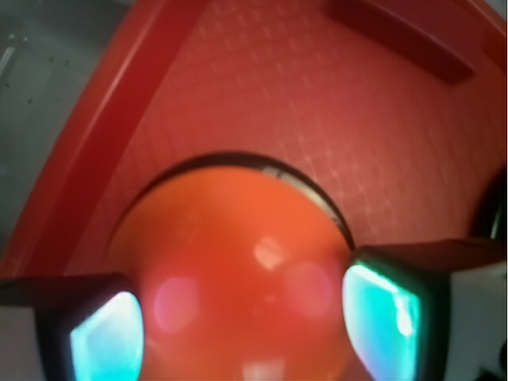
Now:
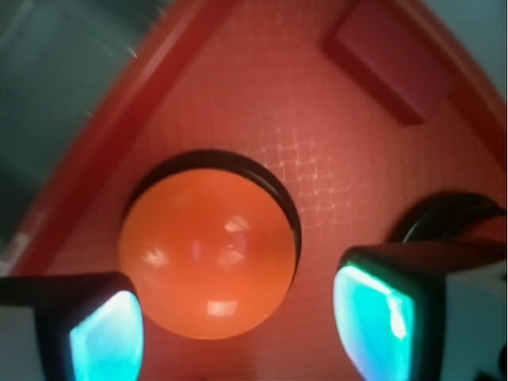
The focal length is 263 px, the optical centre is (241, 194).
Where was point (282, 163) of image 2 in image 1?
[308, 157]
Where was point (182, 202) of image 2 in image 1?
[177, 221]
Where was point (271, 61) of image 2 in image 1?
[269, 39]
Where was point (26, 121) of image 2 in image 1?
[16, 173]
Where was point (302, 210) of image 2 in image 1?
[347, 215]
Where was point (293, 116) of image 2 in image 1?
[310, 97]
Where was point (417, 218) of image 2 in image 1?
[502, 198]
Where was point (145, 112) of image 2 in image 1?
[126, 123]
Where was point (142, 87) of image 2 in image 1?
[115, 90]
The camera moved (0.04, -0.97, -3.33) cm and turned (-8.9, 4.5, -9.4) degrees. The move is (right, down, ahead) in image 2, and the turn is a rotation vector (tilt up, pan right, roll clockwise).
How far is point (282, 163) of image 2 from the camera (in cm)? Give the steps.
In image 1: (308, 157)
Lens distortion: small
Corrected for the turn = (308, 157) rotated by (8.9, -4.5, 9.4) degrees = (297, 125)
Disparity in y = 125 - 163 = -38 px
Pixels from centre = 125 - 194 = -69 px
Depth = (focal length · move down - pixels from centre · move ahead) / disparity = (263 · (-0.97) - (-69) · (-3.33)) / (-38) = (-255.11 - 229.77) / (-38) = -484.88 / (-38) = 12.8 cm
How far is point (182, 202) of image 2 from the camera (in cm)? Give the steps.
In image 1: (177, 221)
Lens distortion: small
Corrected for the turn = (177, 221) rotated by (8.9, -4.5, 9.4) degrees = (154, 168)
Disparity in y = 168 - 202 = -34 px
Pixels from centre = 168 - 194 = -26 px
Depth = (focal length · move down - pixels from centre · move ahead) / disparity = (263 · (-0.97) - (-26) · (-3.33)) / (-34) = (-255.11 - 86.58) / (-34) = -341.69 / (-34) = 10.0 cm
